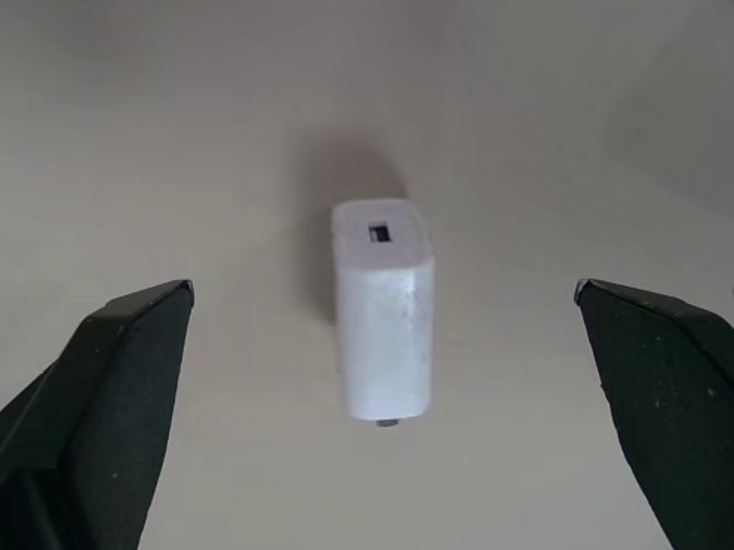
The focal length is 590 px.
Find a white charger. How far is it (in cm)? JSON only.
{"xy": [384, 312], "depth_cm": 12.9}
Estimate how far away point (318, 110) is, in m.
0.141
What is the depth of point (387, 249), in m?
0.128
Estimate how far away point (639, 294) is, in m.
0.092
